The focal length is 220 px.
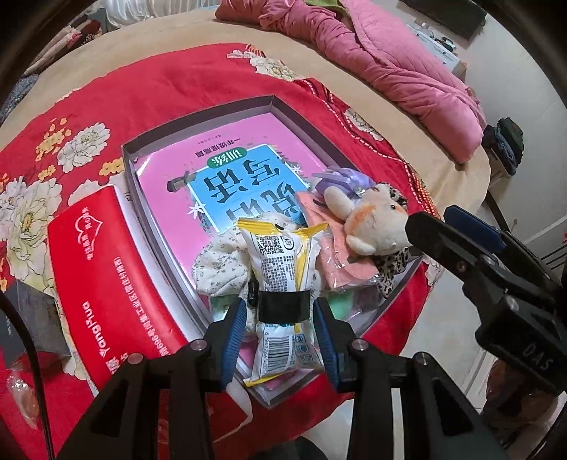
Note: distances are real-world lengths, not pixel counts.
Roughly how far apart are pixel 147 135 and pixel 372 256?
271 mm

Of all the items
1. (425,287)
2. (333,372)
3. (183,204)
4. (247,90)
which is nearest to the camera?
(333,372)

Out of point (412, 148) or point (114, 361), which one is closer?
point (114, 361)

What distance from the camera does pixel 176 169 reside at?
0.704ft

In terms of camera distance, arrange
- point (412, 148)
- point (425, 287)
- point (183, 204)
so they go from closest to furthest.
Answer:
point (183, 204), point (425, 287), point (412, 148)

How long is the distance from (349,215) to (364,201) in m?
0.016

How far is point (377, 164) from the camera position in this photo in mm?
293

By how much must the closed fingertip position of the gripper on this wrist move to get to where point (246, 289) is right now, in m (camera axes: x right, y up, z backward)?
(-0.023, 0.006, -0.013)

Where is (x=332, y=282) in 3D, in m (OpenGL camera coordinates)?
(0.034, -0.023, -0.141)

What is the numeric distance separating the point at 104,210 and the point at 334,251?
160 mm

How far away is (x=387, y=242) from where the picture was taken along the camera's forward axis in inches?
5.49

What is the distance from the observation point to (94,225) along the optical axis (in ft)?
0.325

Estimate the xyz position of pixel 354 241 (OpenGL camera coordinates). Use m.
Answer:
(0.051, 0.004, -0.146)

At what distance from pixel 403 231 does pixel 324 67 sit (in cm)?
57.4

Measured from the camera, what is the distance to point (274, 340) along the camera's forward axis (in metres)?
0.121

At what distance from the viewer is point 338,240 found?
153mm

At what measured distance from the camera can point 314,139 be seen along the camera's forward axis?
26.1 centimetres

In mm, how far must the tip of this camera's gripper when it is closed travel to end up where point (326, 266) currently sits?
40

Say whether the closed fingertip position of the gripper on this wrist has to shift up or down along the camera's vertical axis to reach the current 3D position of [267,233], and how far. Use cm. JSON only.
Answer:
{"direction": "up", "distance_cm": 4.3}

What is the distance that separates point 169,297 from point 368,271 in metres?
0.132

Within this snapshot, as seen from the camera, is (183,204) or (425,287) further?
(425,287)

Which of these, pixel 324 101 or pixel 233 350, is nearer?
pixel 233 350

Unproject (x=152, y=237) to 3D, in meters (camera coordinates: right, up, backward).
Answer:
(-0.112, 0.009, -0.167)

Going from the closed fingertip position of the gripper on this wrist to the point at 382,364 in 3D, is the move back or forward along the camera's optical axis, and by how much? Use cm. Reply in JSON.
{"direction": "back", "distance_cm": 6.8}

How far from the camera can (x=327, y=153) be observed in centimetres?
25.6

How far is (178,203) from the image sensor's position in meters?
0.202

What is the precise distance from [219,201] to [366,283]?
6.24 inches
